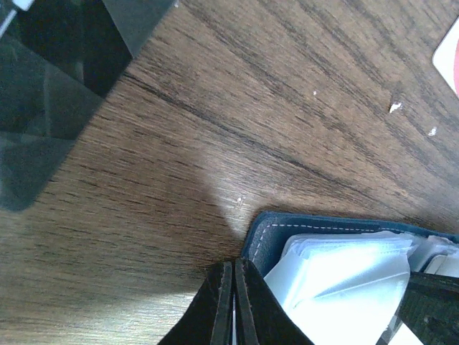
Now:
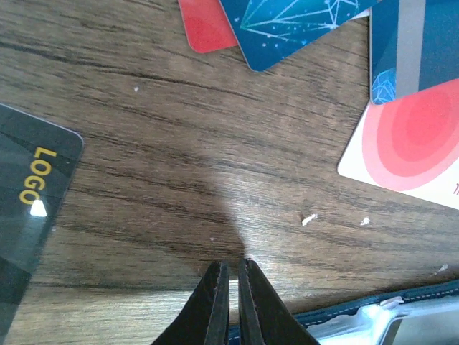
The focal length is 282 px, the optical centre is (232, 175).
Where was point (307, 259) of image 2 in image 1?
[379, 157]
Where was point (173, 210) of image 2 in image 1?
[294, 37]
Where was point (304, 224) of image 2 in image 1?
[390, 112]
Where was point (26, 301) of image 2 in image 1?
[111, 99]
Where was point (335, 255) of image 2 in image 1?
[400, 163]
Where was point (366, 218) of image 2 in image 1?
[435, 129]
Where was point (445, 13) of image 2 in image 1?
out of view
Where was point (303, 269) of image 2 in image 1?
[372, 169]
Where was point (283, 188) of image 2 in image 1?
[388, 58]
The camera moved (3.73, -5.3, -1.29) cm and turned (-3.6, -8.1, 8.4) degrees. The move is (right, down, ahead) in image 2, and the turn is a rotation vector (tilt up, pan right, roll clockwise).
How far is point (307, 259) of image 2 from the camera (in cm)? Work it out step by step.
Match in image 1: (379, 157)
Lens distortion: small
Without the rotation = (379, 157) rotated by (3.6, 8.1, -8.4) degrees = (429, 110)
Disparity in y = 110 - 259 = -149 px
Pixels from centre = 110 - 175 = -65 px
Depth = (focal length · move down - pixels from centre · move ahead) / disparity = (282 · (-5.3) - (-65) · (-1.29)) / (-149) = (-1494.6 - 83.85) / (-149) = -1578.45 / (-149) = 10.6 cm
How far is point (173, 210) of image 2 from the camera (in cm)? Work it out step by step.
Match in image 1: (294, 37)
Lens distortion: small
Without the rotation = (294, 37) rotated by (3.6, 8.1, -8.4) degrees = (316, -3)
Disparity in y = -3 - 210 = -213 px
Pixels from centre = -3 - 175 = -178 px
Depth = (focal length · move down - pixels from centre · move ahead) / disparity = (282 · (-5.3) - (-178) · (-1.29)) / (-213) = (-1494.6 - 229.62) / (-213) = -1724.22 / (-213) = 8.1 cm
